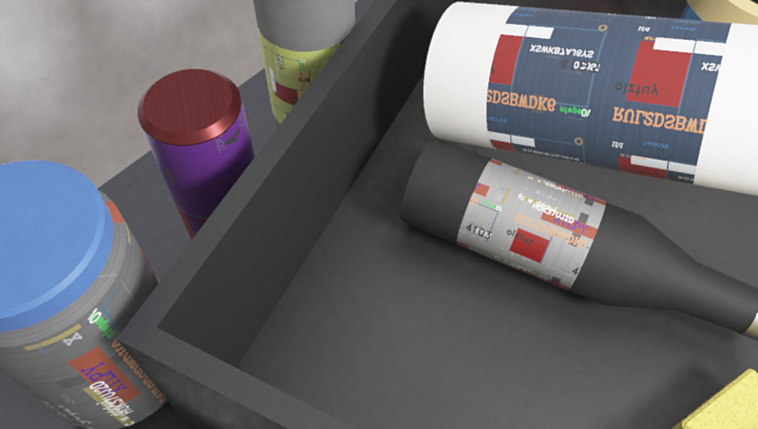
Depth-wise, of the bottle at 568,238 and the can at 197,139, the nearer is the can.
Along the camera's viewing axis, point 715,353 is 398 mm out.
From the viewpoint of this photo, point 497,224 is 389 mm away.
